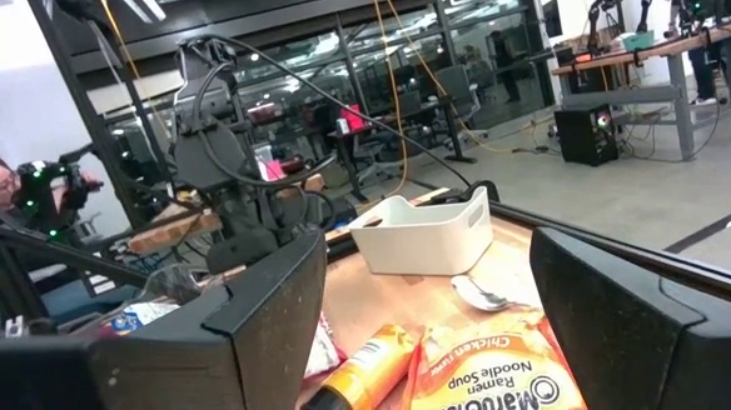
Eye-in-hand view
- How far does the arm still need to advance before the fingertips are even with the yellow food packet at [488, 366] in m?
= 0.151
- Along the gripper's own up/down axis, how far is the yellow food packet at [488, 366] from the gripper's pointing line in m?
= 0.192 down
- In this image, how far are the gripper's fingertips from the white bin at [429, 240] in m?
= 0.443
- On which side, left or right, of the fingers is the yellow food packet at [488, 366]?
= right
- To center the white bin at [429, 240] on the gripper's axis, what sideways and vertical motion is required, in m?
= 0.031 right, 0.211 down
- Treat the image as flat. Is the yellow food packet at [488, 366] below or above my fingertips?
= below
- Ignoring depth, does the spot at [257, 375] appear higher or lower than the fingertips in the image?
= lower
